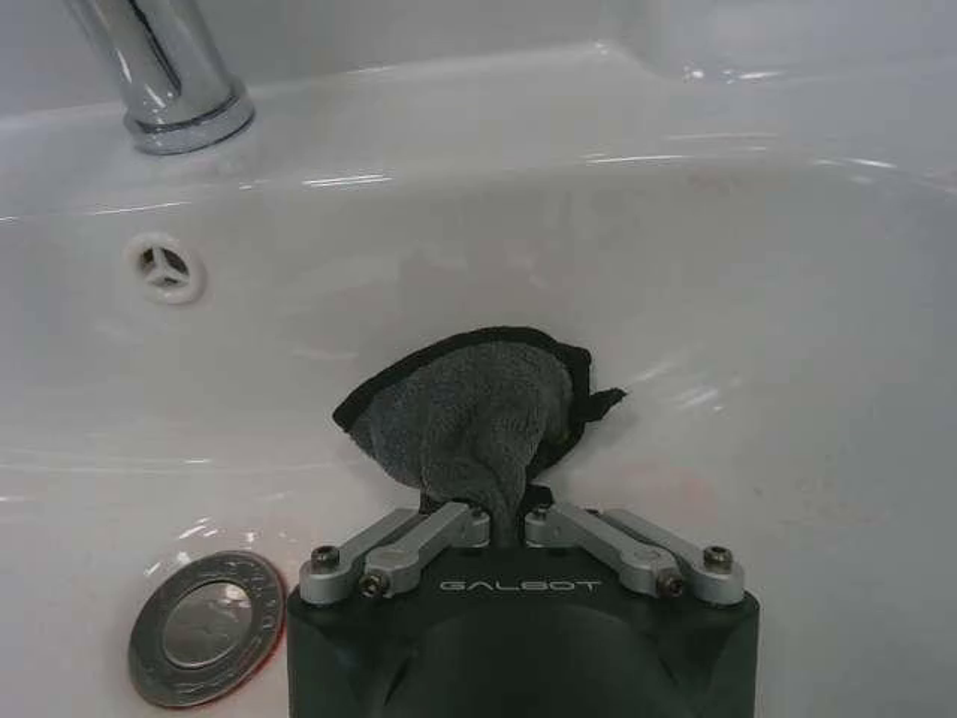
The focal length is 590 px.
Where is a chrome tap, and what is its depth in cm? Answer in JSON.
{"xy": [166, 77], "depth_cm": 21.6}
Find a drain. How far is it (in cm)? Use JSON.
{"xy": [207, 626], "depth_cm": 21.6}
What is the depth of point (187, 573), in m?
0.234
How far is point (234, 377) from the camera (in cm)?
24.9
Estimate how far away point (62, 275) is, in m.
0.229
